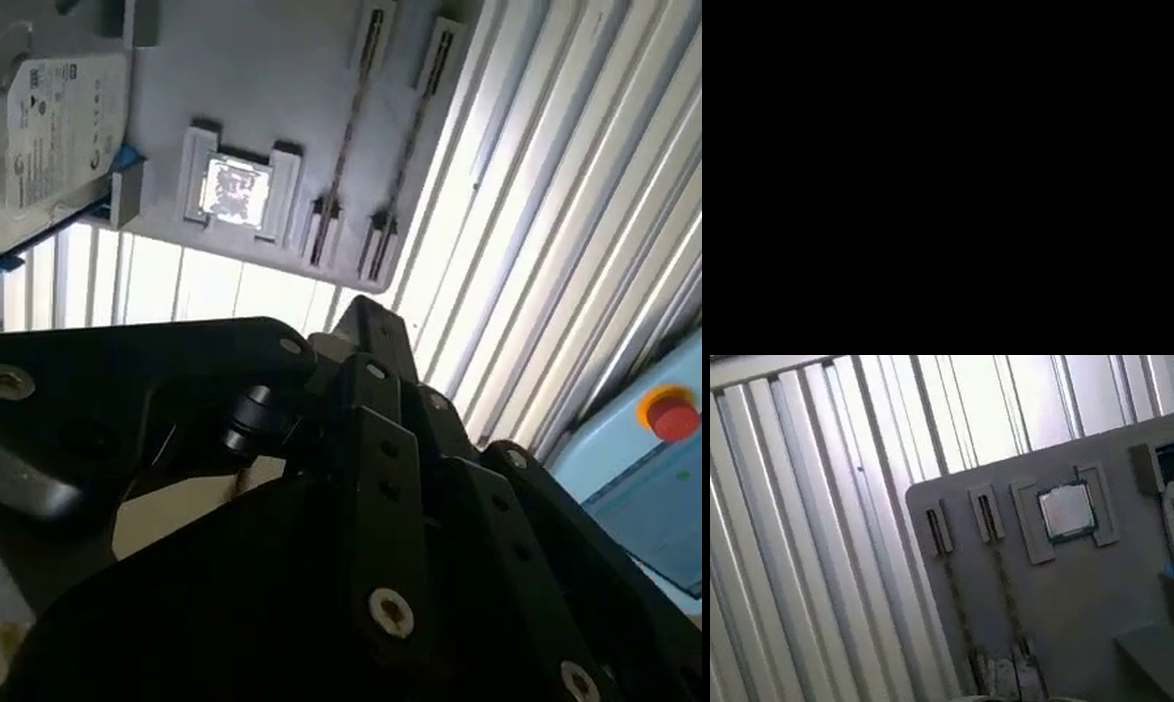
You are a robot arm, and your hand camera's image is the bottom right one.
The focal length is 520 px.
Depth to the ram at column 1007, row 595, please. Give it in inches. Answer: about 14.3 in
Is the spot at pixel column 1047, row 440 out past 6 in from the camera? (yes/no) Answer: yes
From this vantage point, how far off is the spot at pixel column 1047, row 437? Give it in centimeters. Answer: about 36.3 cm
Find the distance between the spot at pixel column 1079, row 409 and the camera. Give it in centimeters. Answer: about 36.1 cm
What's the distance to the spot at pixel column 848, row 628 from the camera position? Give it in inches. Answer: about 15.1 in
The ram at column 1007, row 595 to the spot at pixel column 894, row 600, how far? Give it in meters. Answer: about 0.083 m
